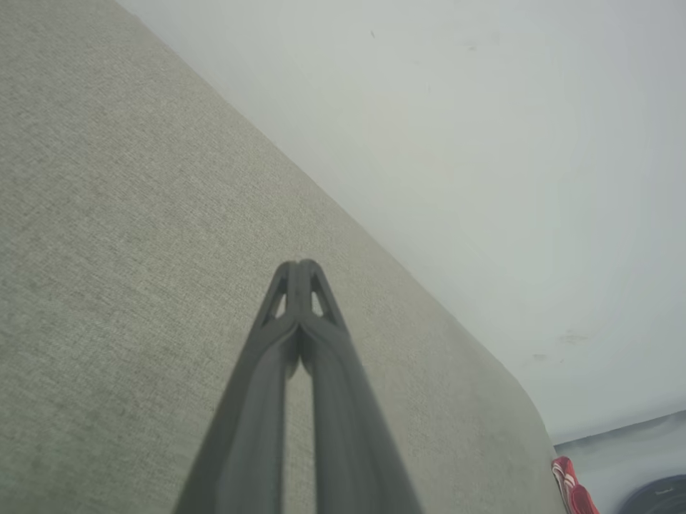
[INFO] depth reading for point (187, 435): 17 cm
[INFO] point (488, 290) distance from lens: 79 cm
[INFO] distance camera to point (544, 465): 51 cm
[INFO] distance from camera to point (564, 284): 78 cm
